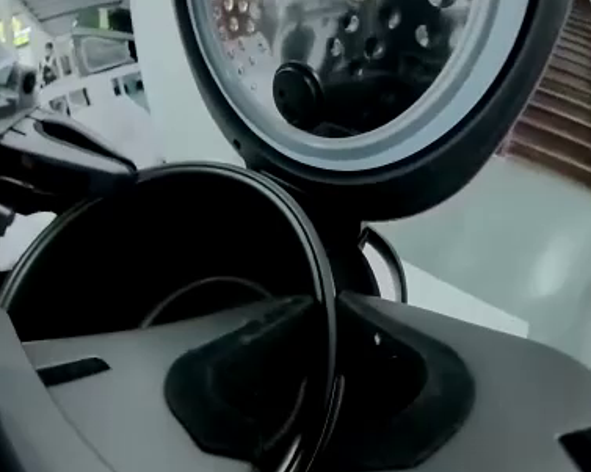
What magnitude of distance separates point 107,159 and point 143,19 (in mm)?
717

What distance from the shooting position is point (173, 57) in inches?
22.75

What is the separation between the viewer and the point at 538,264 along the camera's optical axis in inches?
38.14

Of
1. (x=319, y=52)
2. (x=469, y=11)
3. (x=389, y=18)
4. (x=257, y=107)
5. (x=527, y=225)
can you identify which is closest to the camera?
(x=469, y=11)

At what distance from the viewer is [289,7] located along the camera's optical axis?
0.092 meters

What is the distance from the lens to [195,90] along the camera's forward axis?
2.275 feet

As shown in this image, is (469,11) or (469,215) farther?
(469,215)

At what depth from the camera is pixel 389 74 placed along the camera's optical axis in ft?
0.284

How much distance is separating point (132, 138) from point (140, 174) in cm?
136.6

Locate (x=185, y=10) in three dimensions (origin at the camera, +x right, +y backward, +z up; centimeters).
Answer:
(-10.1, -13.5, 18.1)

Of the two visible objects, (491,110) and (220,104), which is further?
(220,104)

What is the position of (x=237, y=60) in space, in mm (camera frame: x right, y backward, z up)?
(-49, -148, 132)

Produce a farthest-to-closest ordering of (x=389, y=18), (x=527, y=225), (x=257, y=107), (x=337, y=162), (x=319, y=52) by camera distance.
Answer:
(x=527, y=225), (x=257, y=107), (x=337, y=162), (x=319, y=52), (x=389, y=18)

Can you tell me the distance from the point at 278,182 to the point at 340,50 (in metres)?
0.116

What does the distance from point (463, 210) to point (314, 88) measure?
157.1 centimetres

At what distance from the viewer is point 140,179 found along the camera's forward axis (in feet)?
0.543

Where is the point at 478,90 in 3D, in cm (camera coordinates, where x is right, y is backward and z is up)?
(6.6, -5.9, 5.0)

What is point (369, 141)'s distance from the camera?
0.119 metres

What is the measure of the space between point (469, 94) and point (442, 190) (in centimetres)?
4.4

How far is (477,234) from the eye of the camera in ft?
3.857

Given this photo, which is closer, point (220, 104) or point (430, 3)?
point (430, 3)

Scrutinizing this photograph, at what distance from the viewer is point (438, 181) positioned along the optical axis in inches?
3.61

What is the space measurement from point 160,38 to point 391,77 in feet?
2.666
